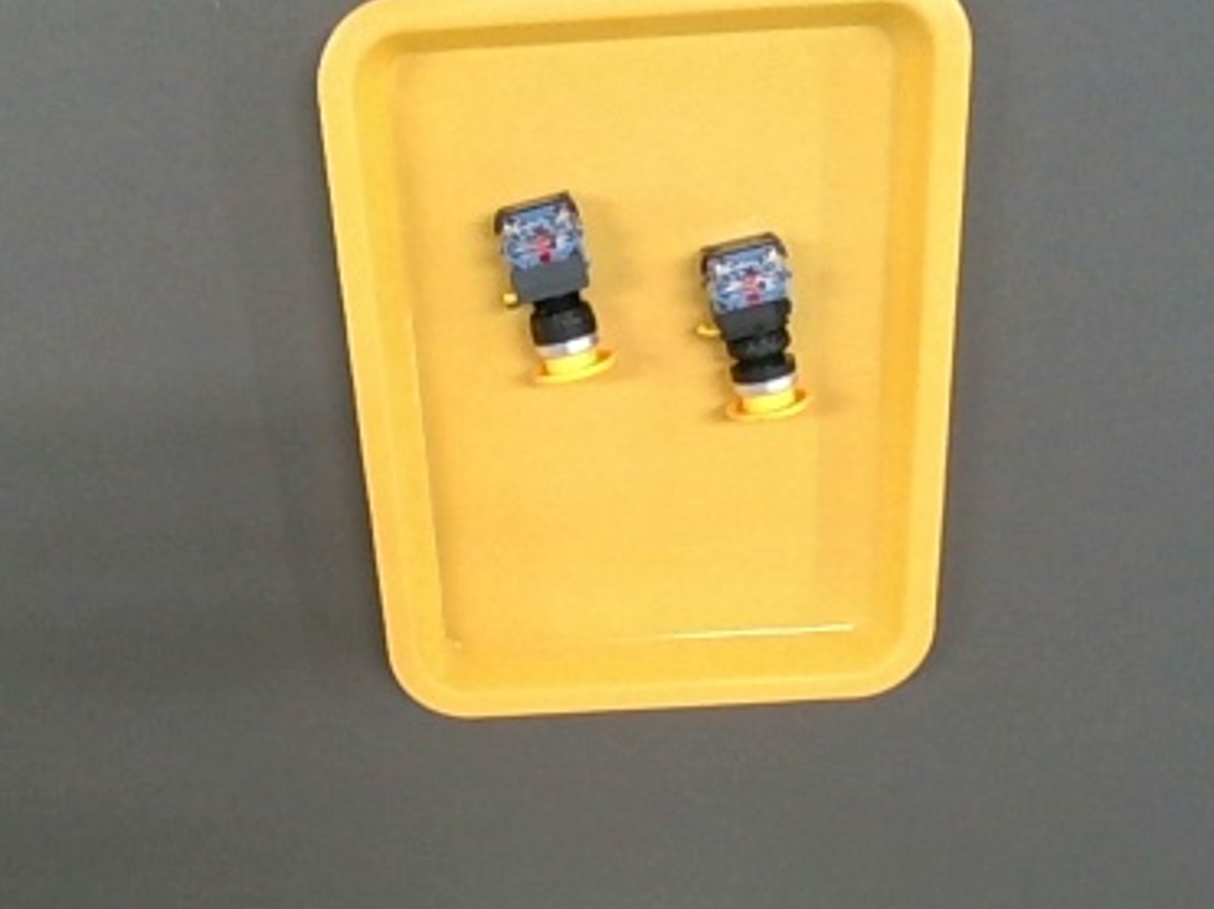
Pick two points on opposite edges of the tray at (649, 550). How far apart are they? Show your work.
Real size ~ 26.8 cm
Edge pixels: (353, 361), (957, 325)
Apparent size = sqrt((957 - 353)**2 + (361 - 325)**2) = 605 px
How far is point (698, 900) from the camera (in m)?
0.714
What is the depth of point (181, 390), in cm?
60.0
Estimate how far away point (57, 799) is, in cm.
69.3
